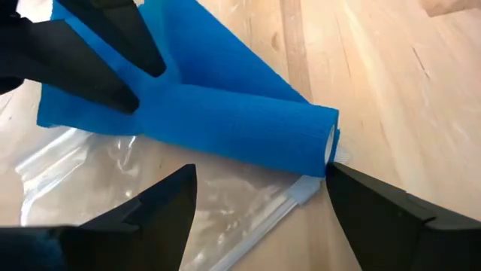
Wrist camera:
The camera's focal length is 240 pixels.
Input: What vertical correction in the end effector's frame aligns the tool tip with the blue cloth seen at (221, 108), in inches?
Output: 1.0 inches up
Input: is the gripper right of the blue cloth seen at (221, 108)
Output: yes
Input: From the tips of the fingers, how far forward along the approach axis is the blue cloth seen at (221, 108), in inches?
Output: 0.7 inches
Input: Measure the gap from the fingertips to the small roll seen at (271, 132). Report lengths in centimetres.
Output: 2.0 centimetres
